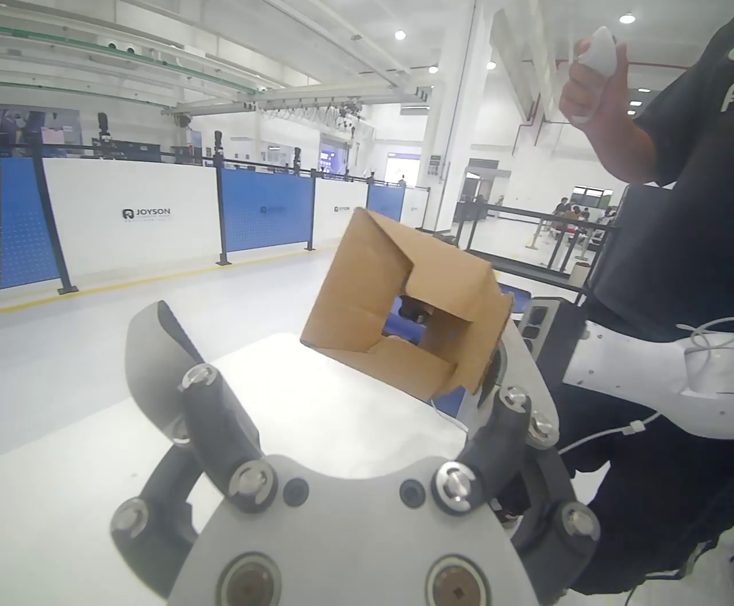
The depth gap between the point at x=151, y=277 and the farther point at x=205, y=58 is 7.3ft.
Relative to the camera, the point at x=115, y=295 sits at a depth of 7.7ft.
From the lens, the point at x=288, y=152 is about 20.3ft away.
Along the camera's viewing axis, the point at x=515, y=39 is 17.7ft out.
